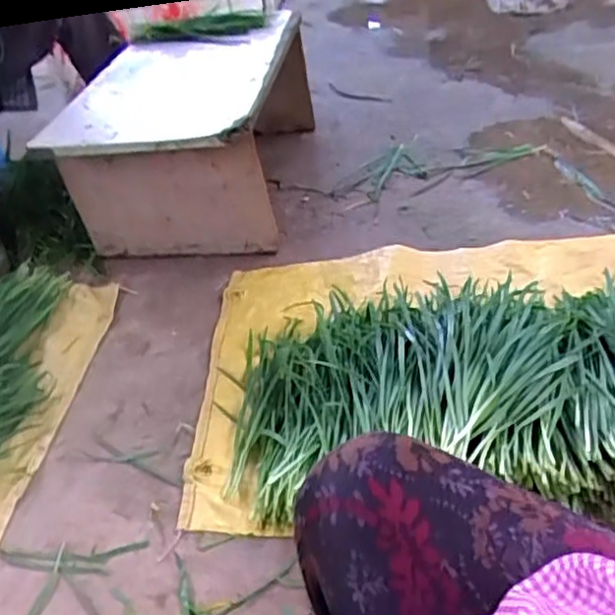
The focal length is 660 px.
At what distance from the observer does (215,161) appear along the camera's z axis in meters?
1.099

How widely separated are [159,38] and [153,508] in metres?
0.961

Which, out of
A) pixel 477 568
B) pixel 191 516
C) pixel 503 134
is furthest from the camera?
pixel 503 134

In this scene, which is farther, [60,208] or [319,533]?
[60,208]

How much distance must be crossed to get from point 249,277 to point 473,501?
85.8 centimetres

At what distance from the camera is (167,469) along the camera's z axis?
0.918 m

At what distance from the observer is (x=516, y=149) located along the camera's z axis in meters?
1.586

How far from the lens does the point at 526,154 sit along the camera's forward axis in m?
1.546

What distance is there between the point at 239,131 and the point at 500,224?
22.49 inches

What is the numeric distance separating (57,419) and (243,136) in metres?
0.518

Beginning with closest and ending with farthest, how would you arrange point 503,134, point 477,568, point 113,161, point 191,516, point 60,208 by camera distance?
point 477,568 < point 191,516 < point 113,161 < point 60,208 < point 503,134

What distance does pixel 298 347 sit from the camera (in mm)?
966

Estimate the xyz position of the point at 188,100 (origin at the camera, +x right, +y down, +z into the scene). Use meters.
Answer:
(-0.224, -0.388, 1.251)

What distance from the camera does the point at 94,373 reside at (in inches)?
42.55

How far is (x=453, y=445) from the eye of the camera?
2.300 feet

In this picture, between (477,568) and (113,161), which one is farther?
(113,161)

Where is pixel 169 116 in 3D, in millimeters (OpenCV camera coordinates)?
(-258, -358, 1249)

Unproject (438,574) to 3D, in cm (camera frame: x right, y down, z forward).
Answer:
(7.4, 15.1, 37.6)

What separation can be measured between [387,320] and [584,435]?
333 millimetres

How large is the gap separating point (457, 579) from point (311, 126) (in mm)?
1301

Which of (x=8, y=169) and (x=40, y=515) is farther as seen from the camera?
(x=8, y=169)

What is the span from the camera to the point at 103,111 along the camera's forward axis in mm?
1204

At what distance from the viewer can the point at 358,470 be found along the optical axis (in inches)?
16.02
